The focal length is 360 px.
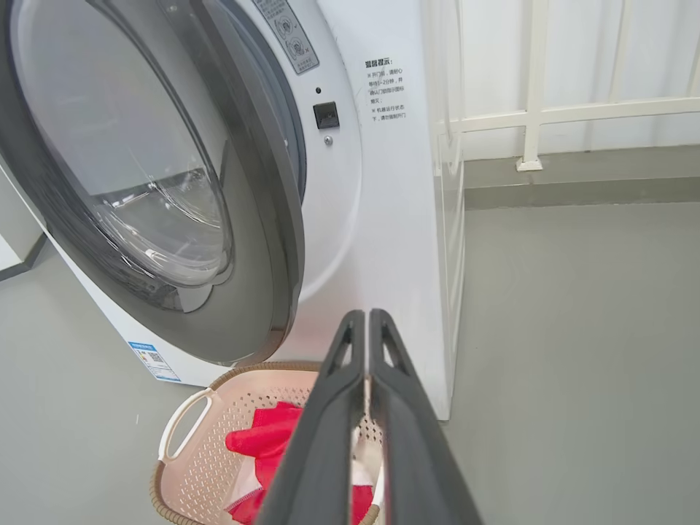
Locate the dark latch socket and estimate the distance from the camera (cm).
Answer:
(324, 114), 34.5 cm

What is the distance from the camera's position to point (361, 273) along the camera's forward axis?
42.1cm

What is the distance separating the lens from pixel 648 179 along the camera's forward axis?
92.9cm

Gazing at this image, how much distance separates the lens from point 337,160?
367 millimetres

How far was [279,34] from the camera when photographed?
317mm

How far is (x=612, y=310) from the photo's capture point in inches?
26.56

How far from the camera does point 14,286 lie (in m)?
1.356

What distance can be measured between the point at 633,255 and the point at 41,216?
110.5cm

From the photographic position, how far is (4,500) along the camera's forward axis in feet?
1.974

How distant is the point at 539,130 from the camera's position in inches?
45.33

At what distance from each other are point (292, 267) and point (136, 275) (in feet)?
1.068

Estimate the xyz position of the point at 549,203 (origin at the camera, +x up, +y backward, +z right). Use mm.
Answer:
(173, -1038, 586)

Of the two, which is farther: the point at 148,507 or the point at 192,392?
the point at 192,392

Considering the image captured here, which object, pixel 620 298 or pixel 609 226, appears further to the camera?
pixel 609 226

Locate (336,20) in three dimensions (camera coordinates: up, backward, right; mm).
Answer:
(195, -283, -11)

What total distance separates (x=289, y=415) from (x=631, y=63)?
1236mm

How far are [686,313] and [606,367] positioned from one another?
0.216 m

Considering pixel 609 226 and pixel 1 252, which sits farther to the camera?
pixel 1 252
